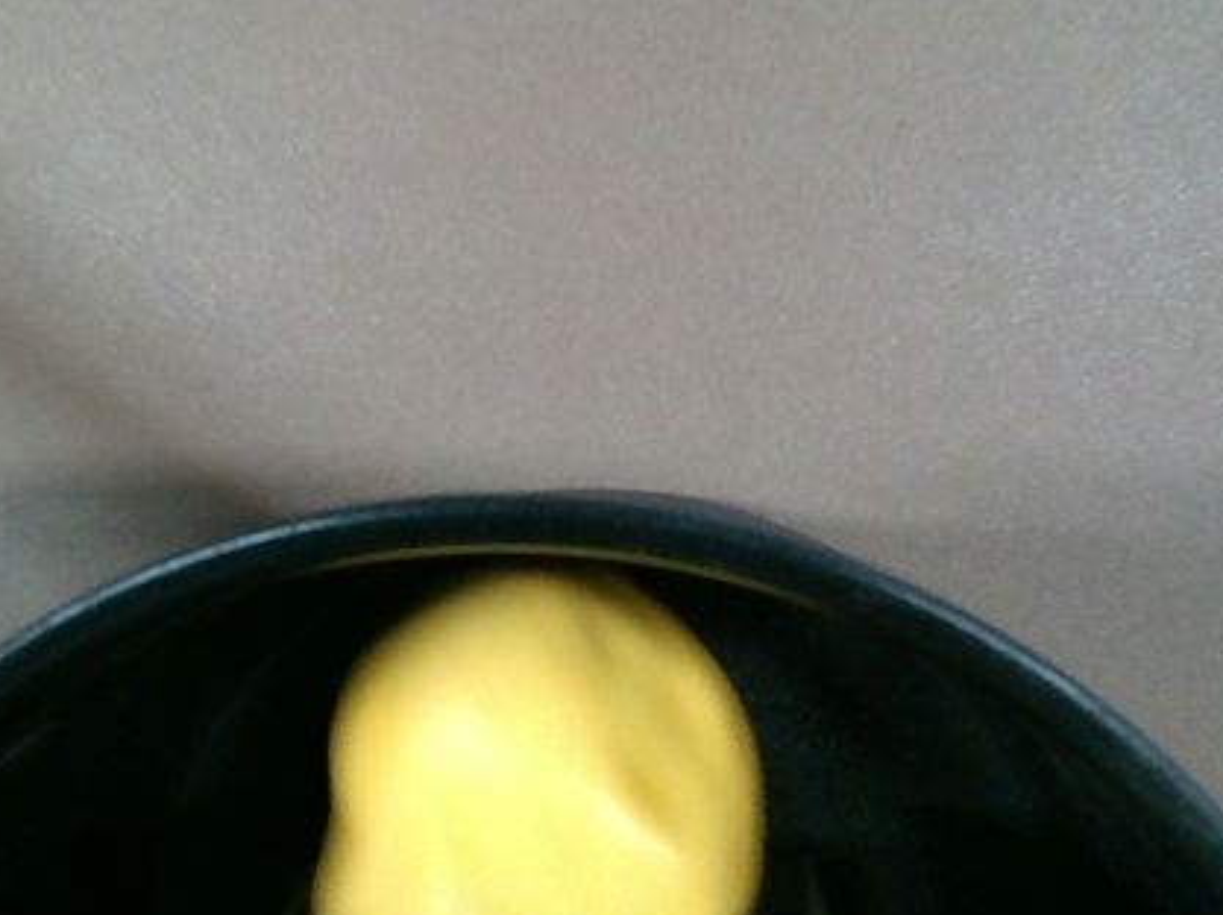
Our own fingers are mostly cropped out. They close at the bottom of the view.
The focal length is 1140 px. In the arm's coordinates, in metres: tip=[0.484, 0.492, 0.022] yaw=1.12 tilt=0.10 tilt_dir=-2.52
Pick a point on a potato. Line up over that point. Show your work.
Potato: at (541, 887)
Going straight down, the gripper lands at: (566, 907)
Gap right in the image ≈ 0.003 m
Gap up in the image ≈ 0.017 m
Image right, in the arm's axes = (cos(yaw), sin(yaw)) = (cos(1.12), sin(1.12)) = (0.436, 0.900)
Image up, in the arm's axes = (-sin(yaw), cos(yaw)) = (-0.900, 0.436)
Move = gap right × image right + gap up × image up = 0.003 × (0.436, 0.900) + 0.017 × (-0.900, 0.436) = (-0.014, 0.010) m
Target = tip + move = (0.484, 0.492) + (-0.014, 0.010) = (0.470, 0.502) m
Distance to move = √((-0.014)² + 0.010²) = 0.017 m
Already lined up (within 0.02 m)? 0.017 < 0.02, so yes
